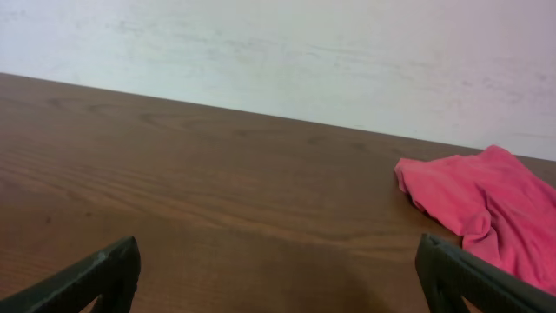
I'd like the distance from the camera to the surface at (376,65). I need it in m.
I'd say 0.525 m.
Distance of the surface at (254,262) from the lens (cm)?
Looks like 28.8 cm.
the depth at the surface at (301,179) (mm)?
That's 424 mm.
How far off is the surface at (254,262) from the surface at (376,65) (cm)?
My estimate is 42.0 cm.
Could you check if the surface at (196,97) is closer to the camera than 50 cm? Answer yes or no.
No
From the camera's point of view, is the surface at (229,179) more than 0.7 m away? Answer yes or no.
No
